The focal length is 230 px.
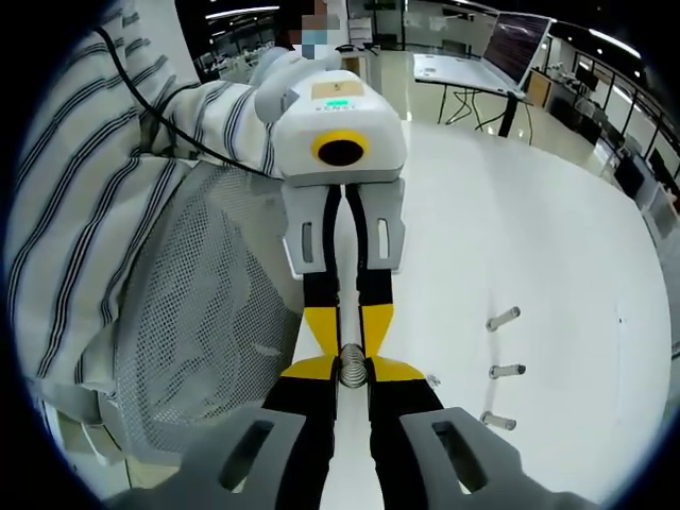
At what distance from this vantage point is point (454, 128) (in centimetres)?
44.7

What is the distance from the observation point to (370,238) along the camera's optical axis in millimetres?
142

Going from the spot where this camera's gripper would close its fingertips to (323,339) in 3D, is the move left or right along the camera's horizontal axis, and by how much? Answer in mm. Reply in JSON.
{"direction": "left", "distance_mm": 21}

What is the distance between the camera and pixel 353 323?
0.25 meters

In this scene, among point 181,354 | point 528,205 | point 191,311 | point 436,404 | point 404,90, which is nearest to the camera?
point 436,404

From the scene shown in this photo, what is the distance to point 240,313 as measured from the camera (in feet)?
0.77

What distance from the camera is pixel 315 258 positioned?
140mm

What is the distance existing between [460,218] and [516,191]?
0.548ft

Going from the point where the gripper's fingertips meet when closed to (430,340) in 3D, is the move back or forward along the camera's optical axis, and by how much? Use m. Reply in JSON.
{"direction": "forward", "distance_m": 0.105}

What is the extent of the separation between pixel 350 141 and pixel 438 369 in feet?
0.77

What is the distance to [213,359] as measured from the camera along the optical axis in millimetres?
190

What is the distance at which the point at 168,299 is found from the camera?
0.16 m

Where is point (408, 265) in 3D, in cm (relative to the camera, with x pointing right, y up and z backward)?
(7.6, -0.6, -28.0)

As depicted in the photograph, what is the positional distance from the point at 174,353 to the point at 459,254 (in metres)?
0.35

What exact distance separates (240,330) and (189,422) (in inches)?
4.99

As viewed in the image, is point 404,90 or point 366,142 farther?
point 404,90

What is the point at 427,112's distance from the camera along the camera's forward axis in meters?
2.01

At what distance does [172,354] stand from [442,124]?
2.174 ft

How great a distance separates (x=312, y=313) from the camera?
13.9 centimetres

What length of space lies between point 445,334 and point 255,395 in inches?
9.36

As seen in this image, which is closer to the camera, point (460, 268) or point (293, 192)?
point (293, 192)

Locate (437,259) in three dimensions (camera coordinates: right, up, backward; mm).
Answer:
(115, 0, -279)

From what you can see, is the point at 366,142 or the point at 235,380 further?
the point at 235,380

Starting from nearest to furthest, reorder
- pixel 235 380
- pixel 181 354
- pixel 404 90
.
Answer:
pixel 181 354 → pixel 235 380 → pixel 404 90

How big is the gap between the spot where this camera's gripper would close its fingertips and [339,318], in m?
0.03

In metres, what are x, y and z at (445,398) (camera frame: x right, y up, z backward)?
(0.105, -0.151, -0.195)

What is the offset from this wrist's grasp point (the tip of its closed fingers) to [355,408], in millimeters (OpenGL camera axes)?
(3, -97, -77)
